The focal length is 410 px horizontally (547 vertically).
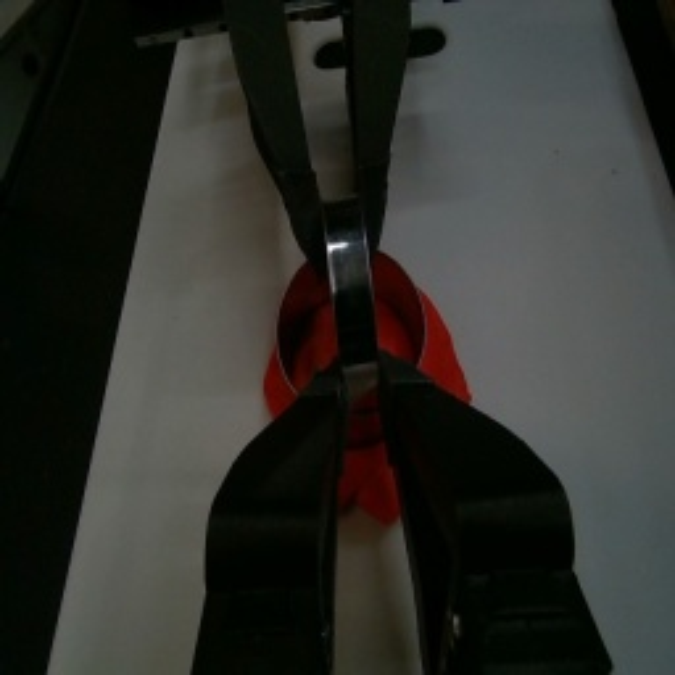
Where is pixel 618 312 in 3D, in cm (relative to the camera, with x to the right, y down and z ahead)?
(12.3, -0.8, 18.0)

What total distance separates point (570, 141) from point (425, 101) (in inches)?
3.06

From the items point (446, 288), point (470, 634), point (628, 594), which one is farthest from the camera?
point (446, 288)

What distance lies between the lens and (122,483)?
179mm

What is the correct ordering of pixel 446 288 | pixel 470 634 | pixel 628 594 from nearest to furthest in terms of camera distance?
1. pixel 470 634
2. pixel 628 594
3. pixel 446 288

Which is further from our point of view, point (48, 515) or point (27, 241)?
point (27, 241)

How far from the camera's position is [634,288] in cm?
18.2

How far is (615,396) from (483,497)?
130mm

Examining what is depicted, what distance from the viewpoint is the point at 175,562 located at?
0.538 ft

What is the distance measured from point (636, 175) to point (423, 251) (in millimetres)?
109

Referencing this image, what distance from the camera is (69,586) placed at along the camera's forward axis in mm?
168

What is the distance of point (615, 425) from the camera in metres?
0.164

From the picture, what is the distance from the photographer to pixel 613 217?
0.195 metres

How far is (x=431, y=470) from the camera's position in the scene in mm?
87

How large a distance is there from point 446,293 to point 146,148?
18.8cm

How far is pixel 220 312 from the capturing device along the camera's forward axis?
0.202 m

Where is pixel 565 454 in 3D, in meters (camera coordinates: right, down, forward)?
(0.091, 0.035, 0.164)

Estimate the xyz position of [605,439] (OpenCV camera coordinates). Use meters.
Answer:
(0.107, 0.031, 0.163)

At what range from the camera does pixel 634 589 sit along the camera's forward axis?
0.147 metres

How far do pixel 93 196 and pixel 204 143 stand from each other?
2.68 inches

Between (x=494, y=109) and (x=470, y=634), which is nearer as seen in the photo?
(x=470, y=634)

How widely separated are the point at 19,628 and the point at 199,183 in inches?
6.86
